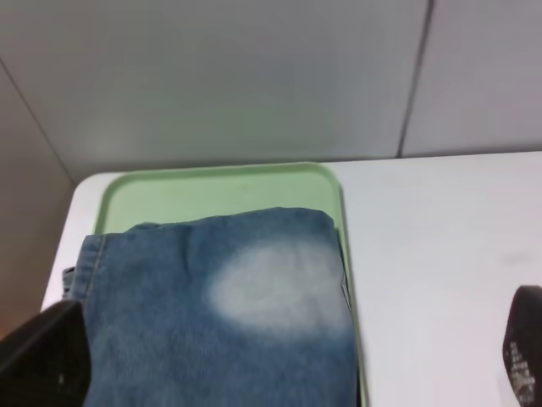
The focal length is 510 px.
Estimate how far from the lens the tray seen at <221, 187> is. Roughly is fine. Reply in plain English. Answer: The depth is 59 cm.
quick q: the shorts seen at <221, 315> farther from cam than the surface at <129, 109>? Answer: Nope
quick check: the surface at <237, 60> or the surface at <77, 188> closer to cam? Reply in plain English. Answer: The surface at <237, 60> is in front.
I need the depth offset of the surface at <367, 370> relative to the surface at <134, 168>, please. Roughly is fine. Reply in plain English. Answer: I'd say -16 cm.
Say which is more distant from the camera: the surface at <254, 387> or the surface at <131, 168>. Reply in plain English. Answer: It would be the surface at <131, 168>.
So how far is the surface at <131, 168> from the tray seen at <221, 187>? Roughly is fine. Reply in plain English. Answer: Straight line: 11 cm.
